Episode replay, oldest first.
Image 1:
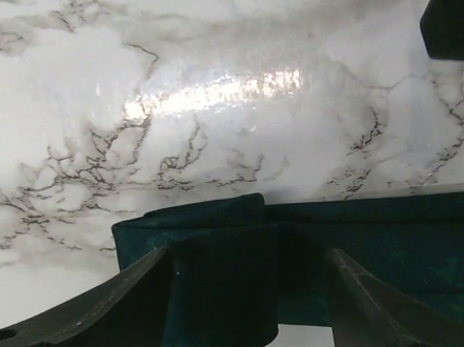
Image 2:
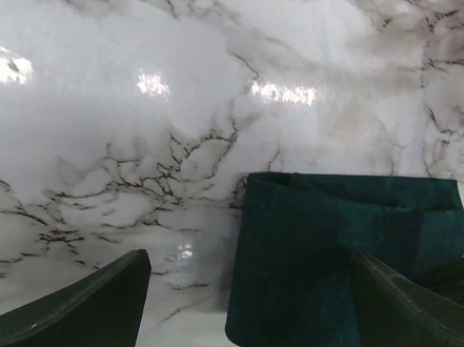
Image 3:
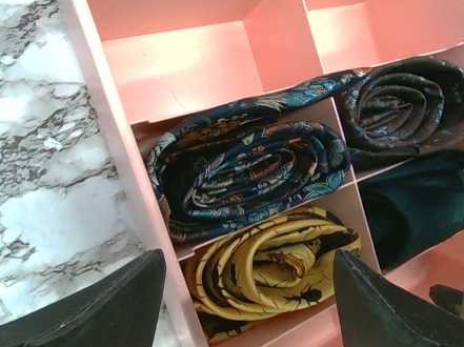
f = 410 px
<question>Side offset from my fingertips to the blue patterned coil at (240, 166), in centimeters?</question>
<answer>0.6 cm left</answer>
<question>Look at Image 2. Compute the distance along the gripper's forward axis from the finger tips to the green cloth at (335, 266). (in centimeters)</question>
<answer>0.8 cm</answer>
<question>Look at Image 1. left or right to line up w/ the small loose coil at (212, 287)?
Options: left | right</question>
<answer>left</answer>
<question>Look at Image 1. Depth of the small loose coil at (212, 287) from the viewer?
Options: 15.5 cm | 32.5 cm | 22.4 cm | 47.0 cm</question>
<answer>15.5 cm</answer>
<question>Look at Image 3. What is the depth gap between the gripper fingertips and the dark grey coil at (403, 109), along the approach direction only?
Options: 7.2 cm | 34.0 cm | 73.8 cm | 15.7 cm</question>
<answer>15.7 cm</answer>
